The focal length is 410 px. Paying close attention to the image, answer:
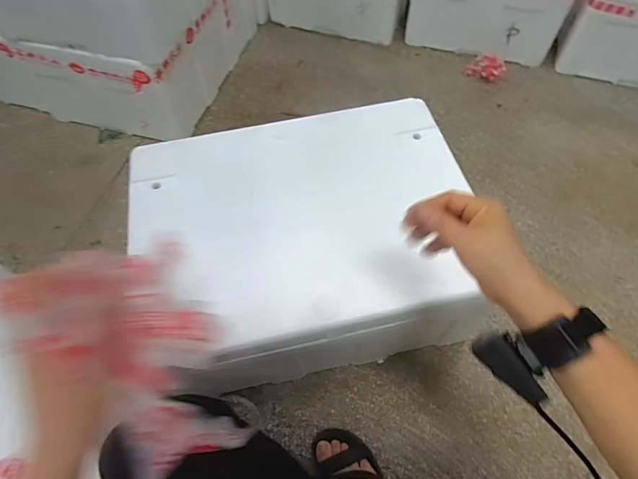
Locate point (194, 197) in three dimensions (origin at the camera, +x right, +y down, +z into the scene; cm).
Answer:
(-22.2, -7.5, 73.0)

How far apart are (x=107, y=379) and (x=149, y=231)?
412 mm

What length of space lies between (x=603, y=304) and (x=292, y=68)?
1092 mm

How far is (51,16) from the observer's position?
0.855 metres

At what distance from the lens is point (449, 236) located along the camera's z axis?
365mm

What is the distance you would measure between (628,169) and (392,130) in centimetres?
69.9

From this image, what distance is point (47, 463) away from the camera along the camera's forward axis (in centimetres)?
25.9

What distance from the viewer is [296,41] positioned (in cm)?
137.6

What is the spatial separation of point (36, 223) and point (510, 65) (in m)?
1.386

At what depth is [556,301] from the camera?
0.333 metres

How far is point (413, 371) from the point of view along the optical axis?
79.8 centimetres

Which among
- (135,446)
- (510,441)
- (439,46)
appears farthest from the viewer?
(439,46)

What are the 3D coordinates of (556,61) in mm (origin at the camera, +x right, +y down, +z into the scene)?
(713, -535, 1229)

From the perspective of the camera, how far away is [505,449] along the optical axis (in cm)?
71.9

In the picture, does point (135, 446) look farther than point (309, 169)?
No

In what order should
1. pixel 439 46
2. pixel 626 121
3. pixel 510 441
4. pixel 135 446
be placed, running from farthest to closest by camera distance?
1. pixel 439 46
2. pixel 626 121
3. pixel 510 441
4. pixel 135 446

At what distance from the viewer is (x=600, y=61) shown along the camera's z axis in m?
1.166

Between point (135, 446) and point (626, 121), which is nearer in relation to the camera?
point (135, 446)

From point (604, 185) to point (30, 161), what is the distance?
59.04 inches

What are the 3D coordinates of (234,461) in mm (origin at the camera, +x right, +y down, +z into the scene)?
(-137, 360, 664)

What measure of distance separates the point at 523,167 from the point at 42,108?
4.388ft

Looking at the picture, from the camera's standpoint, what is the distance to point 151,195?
697mm

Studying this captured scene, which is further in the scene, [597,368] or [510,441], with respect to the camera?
[510,441]
